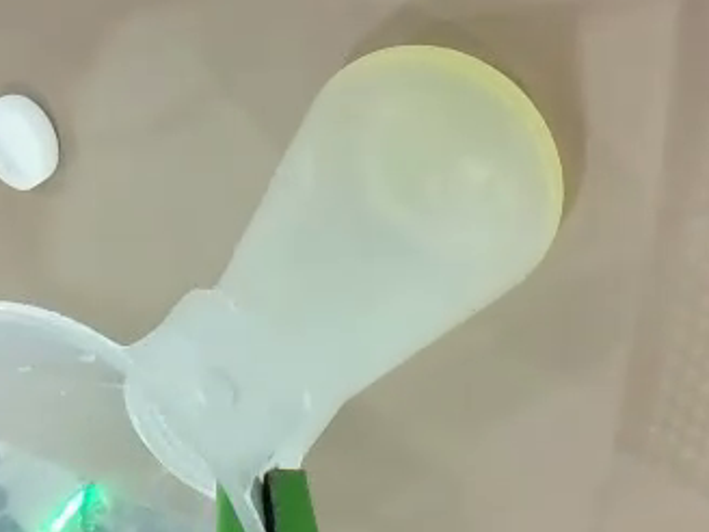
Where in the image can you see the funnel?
[7, 444]

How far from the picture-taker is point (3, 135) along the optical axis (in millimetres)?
404

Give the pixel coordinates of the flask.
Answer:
(385,256)

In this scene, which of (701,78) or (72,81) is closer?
(701,78)

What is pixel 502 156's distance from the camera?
287mm

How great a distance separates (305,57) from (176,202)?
111 mm

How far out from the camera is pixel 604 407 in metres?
0.331

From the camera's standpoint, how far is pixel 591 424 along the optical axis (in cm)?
33.7

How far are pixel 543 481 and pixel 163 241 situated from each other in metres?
0.228

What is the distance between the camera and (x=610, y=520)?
1.173ft

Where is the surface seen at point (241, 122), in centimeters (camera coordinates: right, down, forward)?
(-4.9, -6.4, 34.3)

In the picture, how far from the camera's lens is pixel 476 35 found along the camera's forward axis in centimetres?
27.9

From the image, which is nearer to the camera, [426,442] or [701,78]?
[701,78]

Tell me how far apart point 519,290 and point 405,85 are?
0.097 meters

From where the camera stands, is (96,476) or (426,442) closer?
(96,476)

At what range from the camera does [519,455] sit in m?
0.364

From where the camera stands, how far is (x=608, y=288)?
0.995 ft

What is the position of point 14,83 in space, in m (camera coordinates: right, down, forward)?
(-0.182, -0.103, 0.391)

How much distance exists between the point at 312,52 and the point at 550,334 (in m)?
0.152
